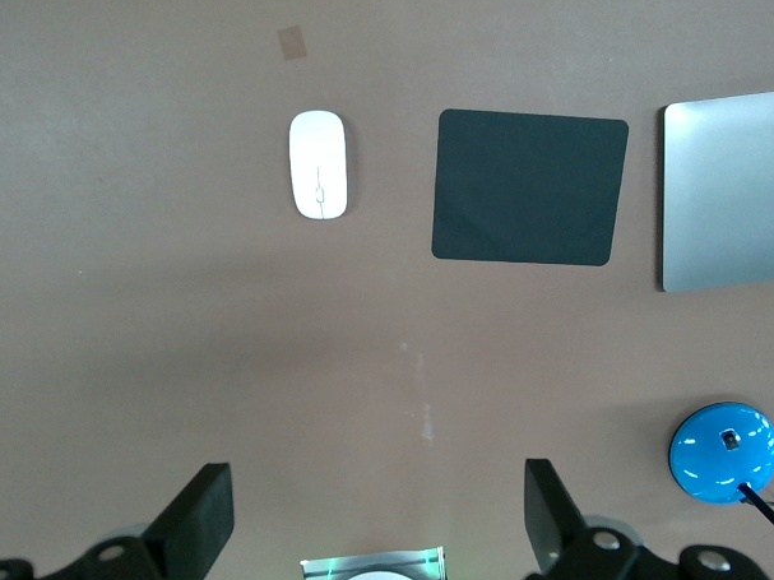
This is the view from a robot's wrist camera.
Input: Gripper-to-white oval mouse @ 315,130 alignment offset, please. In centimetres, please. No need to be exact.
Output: 9 cm left, then 19 cm up
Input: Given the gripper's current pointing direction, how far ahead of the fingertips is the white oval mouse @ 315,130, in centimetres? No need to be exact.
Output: 37 cm
